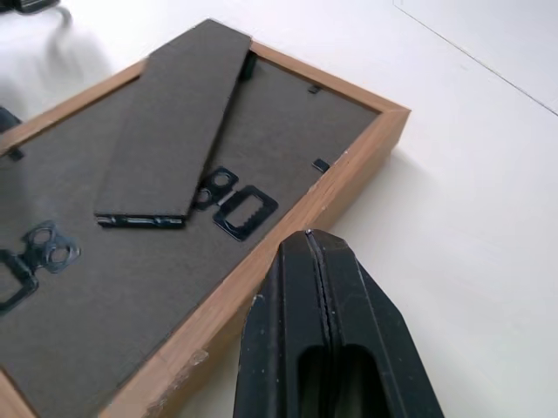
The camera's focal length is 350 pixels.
Seen from the camera, the easel stand at 173,121 lies at a depth of 146 mm.
In camera coordinates, point 243,356 has a depth of 61 mm.
From where the picture was taken, point 407,335 is about 61 mm away.
The direct distance between point 243,356 and the easel stand at 173,121 works out to 112 mm.
In camera coordinates, point 471,401 has a depth of 109 mm.
